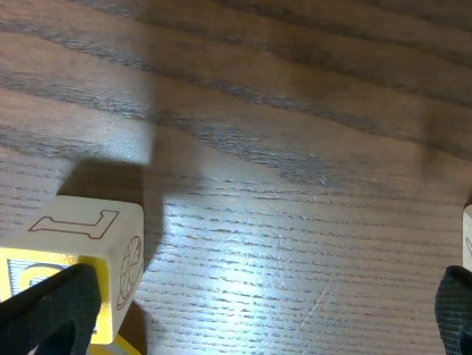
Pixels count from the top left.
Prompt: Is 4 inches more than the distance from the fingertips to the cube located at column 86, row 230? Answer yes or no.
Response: yes

